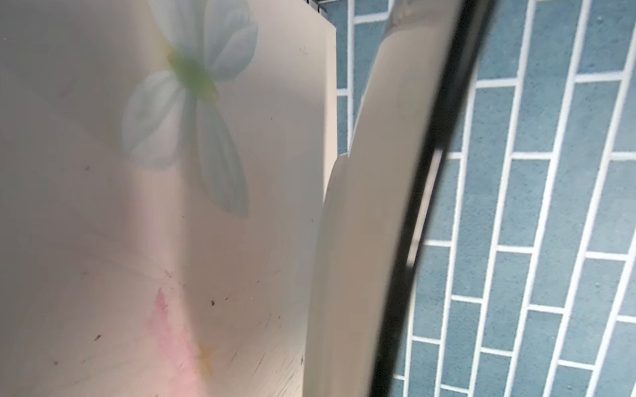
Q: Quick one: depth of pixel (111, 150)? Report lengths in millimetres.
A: 117
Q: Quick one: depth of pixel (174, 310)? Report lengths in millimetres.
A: 141
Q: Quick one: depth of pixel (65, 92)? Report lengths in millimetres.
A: 104
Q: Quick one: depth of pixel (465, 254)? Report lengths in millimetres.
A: 377
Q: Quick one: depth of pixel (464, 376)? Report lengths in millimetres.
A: 400
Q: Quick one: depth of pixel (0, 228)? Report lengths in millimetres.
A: 85
